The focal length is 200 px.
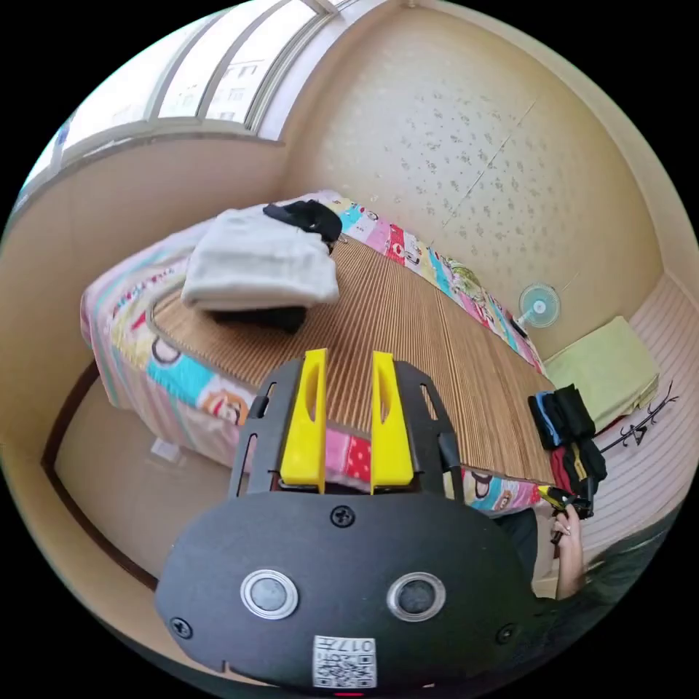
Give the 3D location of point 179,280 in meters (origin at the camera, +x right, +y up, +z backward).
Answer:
(-0.377, 0.165, -0.329)

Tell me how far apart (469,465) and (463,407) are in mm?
152

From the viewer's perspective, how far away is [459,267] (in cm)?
125.2

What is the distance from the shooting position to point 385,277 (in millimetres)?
709

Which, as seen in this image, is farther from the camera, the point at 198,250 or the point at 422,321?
the point at 422,321

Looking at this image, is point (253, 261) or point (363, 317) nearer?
point (253, 261)

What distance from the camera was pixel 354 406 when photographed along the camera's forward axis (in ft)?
1.123

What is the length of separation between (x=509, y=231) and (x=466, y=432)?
1555mm

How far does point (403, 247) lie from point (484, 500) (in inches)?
46.32

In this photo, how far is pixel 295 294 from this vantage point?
295mm

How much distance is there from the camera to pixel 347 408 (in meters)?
0.335

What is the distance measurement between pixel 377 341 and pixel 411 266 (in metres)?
0.628

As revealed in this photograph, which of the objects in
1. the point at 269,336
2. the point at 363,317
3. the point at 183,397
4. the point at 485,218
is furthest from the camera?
the point at 485,218

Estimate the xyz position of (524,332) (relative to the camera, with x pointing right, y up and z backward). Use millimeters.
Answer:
(1339, 190, -1256)

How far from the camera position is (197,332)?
294 mm

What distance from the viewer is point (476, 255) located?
1.276m

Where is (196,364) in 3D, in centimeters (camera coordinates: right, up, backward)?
(-24.7, -1.2, -26.6)

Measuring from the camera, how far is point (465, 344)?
68.1cm

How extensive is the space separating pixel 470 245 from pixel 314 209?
3.922 ft

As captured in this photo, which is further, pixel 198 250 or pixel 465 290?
pixel 465 290

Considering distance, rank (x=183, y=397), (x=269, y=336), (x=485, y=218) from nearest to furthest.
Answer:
1. (x=183, y=397)
2. (x=269, y=336)
3. (x=485, y=218)

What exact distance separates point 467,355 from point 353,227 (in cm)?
81.6

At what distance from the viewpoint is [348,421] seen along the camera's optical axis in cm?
32.1
